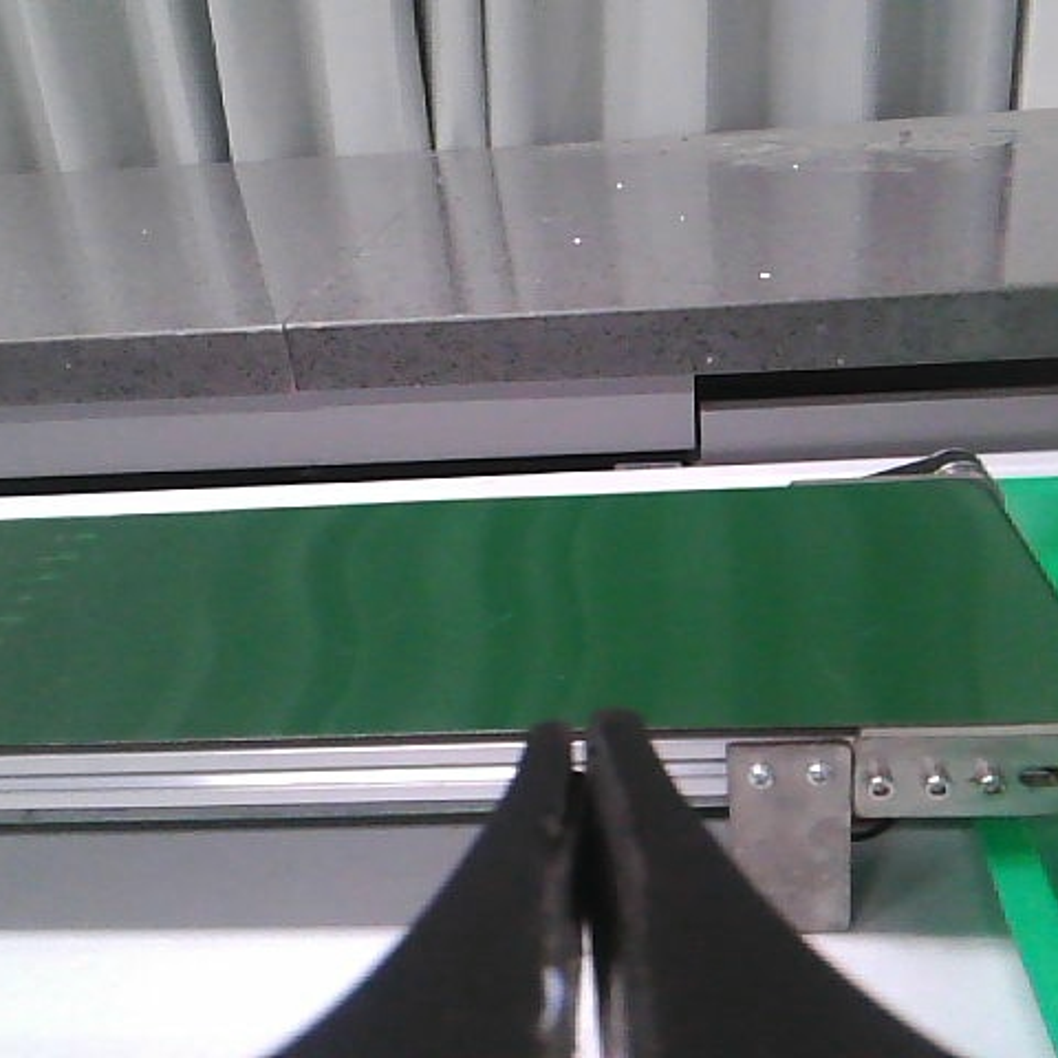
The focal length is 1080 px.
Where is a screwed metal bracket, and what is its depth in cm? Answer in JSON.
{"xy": [790, 787], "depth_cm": 29.9}
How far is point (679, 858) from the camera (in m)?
0.084
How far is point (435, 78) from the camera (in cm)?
115.9
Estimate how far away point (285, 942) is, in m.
0.336
